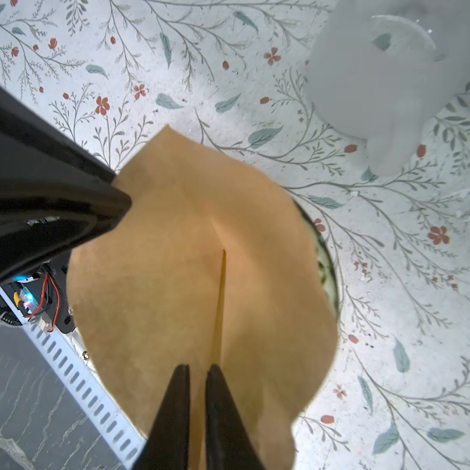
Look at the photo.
**Looking at the image, is the frosted mug at pixel (376, 72) situated on the gripper's left or right?**
right

**In the camera on the hand, the frosted mug at pixel (376, 72) is how much up or down from the gripper center line?**
3.7 inches up

**How far must you still advance to be level with the frosted mug at pixel (376, 72)?**
4.4 inches

